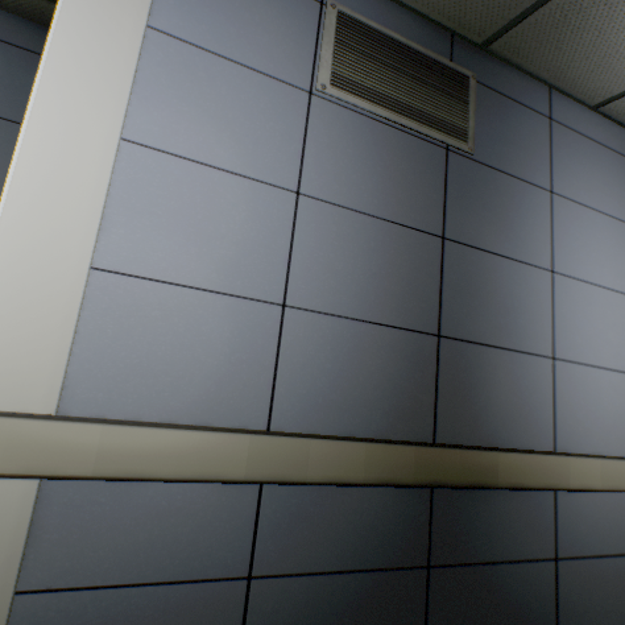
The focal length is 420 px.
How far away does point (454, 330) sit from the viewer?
2.13 meters

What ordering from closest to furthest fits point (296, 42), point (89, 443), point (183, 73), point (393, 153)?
point (89, 443) → point (183, 73) → point (296, 42) → point (393, 153)

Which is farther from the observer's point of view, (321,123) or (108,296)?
(321,123)

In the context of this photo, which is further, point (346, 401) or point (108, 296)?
point (346, 401)

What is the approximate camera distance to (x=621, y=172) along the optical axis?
2.97 meters

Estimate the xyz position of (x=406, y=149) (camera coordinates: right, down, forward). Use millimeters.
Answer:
(461, -814, 2073)

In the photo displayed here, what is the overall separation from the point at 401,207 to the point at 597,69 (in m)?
1.59

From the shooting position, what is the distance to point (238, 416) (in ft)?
5.19

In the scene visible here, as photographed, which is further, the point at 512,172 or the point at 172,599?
the point at 512,172

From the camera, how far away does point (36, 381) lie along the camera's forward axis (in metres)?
1.24

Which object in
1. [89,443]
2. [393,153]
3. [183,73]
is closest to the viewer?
[89,443]

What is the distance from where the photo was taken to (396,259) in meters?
1.99

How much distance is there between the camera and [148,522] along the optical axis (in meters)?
1.41

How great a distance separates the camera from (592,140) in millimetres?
2845

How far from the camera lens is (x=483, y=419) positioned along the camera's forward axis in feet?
7.12

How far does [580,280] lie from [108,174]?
2.62 m

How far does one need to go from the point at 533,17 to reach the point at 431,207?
1.13m

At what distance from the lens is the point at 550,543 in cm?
232

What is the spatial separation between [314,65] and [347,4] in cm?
43

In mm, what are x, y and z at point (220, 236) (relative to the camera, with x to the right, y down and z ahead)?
(-358, -297, 1586)

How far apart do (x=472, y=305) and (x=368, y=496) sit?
1041 millimetres

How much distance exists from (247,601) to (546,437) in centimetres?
169

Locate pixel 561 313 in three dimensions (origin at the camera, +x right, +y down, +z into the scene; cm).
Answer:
(138, -1, 253)
